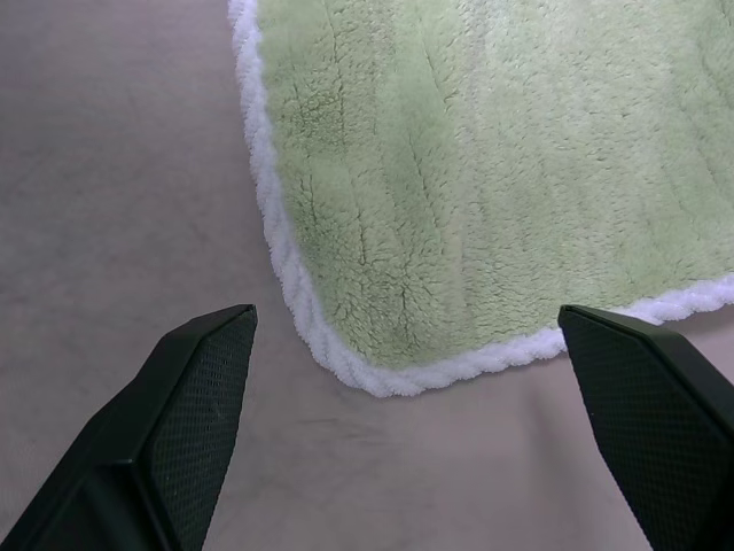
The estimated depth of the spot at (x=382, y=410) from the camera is 12.7 cm.
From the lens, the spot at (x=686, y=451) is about 6.1 cm away.
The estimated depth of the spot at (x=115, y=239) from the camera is 13.6 cm.
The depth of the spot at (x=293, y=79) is 13.8 cm.
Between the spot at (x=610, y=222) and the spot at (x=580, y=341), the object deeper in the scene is the spot at (x=610, y=222).
